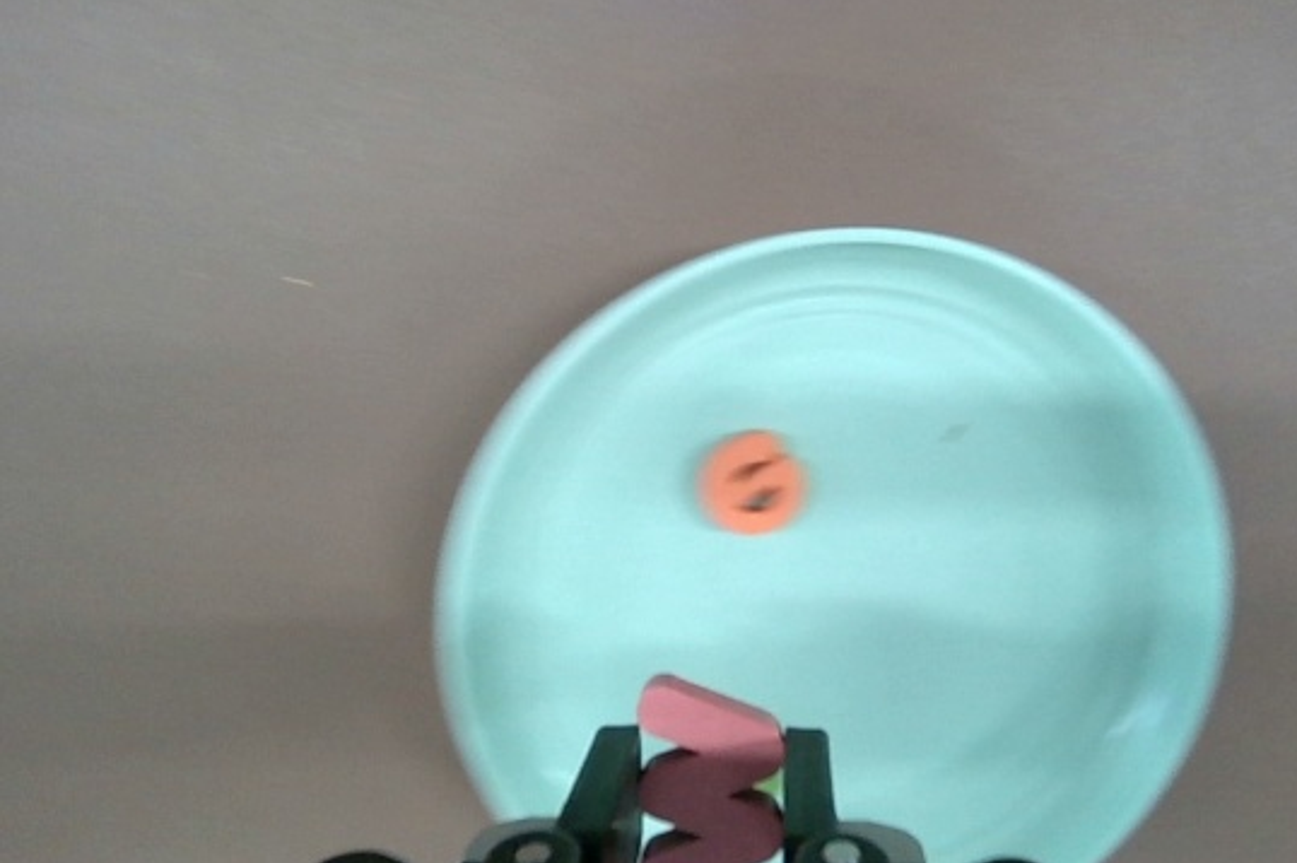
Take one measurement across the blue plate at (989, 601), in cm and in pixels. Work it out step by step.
Physical span ≈ 19.6 cm
Edges: (461, 490), (1227, 599)
Span in pixels = sqrt((1227 - 461)^2 + (599 - 490)^2) = 774 px
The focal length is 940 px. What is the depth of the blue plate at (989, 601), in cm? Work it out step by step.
Distance = focal length * physical span / span in pixels = 940 * 19.6 / 774 = 23.8 cm
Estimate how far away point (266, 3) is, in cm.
21.5
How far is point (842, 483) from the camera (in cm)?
24.8
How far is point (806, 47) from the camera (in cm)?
23.0
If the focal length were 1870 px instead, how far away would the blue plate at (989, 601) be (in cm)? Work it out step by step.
Distance = focal length * physical span / span in pixels = 1870 * 19.6 / 774 = 47.4 cm
